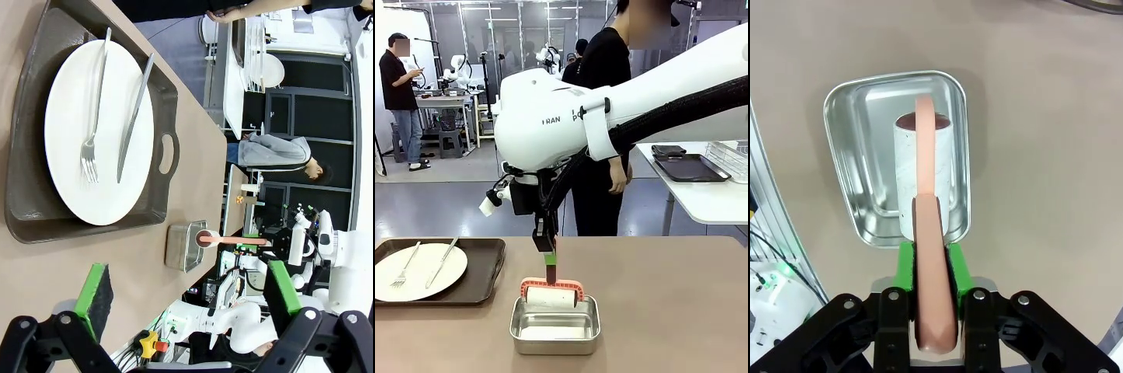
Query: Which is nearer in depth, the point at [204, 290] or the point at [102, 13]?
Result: The point at [102, 13] is closest.
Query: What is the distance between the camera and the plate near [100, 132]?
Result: Depth: 0.37 meters.
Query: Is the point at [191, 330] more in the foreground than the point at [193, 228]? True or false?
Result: False.
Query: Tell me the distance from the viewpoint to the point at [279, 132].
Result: Close to 4.40 meters.
